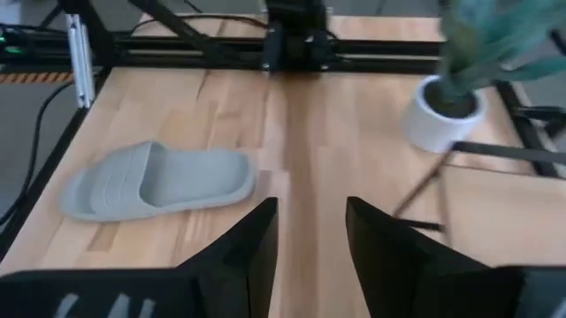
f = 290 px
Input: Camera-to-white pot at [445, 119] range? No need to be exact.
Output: Somewhere near 39 cm.
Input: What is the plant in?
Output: The green plant is in a white pot.
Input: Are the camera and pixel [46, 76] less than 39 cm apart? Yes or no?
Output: No.
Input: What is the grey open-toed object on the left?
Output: Slipper
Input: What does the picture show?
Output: A black gripper is over a wooden surface with a grey slipper, a potted plant and a black-framed object on it.
